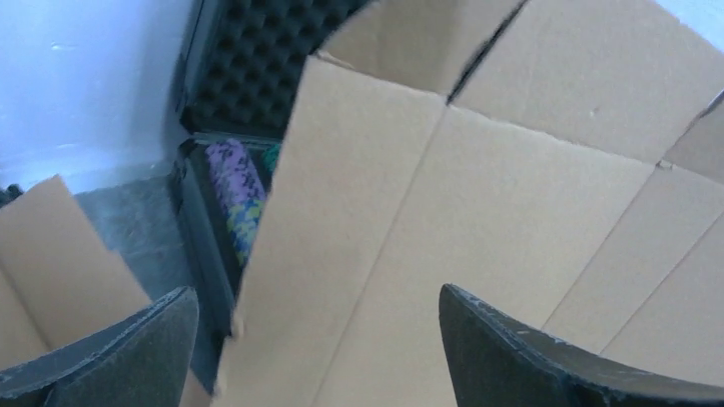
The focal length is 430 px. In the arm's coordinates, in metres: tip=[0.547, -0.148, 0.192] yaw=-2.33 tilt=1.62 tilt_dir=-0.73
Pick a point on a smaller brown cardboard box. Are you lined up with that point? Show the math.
Smaller brown cardboard box: pixel (13, 284)
Spot straight below the gripper: (283, 340)
Error right in the picture ≈ -0.122 m
Error up in the picture ≈ 0.049 m
Picture right, in the arm's axes = (cos(yaw), sin(yaw)) = (cos(-2.33), sin(-2.33)) = (-0.688, -0.725)
Picture up, in the arm's axes = (-sin(yaw), cos(yaw)) = (0.725, -0.688)
Move = error right * picture right + error up * picture up = -0.122 * (-0.688, -0.725) + 0.049 * (0.725, -0.688) = (0.119, 0.055) m
New position = tip + move = (0.547, -0.148) + (0.119, 0.055) = (0.666, -0.093) m
Distance to move = sqrt(0.119^2 + 0.055^2) = 0.131 m
Lined up (within 0.02 m)? 0.131 >= 0.02, so no
